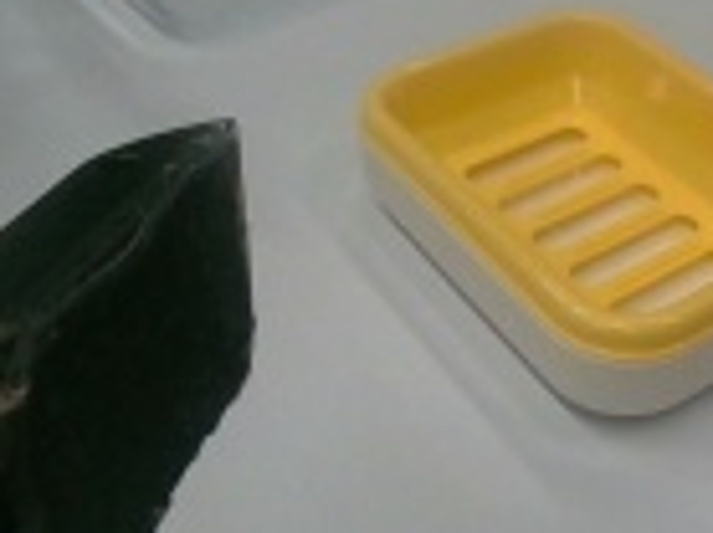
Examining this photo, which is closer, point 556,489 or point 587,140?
point 556,489

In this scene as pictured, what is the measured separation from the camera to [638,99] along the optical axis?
13.05 inches

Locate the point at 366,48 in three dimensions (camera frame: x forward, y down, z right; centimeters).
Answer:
(40.8, -7.9, 0.5)

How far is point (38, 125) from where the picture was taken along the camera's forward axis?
0.39 m

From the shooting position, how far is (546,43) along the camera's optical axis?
13.48 inches

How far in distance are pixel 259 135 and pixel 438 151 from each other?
0.226 feet

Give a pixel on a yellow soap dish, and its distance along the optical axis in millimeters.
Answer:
(612, 197), 317 millimeters

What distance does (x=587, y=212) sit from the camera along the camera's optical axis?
0.31 metres

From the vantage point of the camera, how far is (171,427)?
0.268 ft

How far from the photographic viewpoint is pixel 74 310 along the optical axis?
6.8cm

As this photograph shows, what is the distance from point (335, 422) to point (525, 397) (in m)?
0.05

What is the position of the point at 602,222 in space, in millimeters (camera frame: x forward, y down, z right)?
(309, -12, 69)

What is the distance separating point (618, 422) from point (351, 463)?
0.210 ft

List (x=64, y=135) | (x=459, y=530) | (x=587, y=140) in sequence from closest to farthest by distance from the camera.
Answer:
(x=459, y=530) → (x=587, y=140) → (x=64, y=135)

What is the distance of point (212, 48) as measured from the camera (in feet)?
1.36

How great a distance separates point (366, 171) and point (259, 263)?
0.04 m

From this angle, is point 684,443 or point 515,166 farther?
point 515,166

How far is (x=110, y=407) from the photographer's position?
0.07 meters
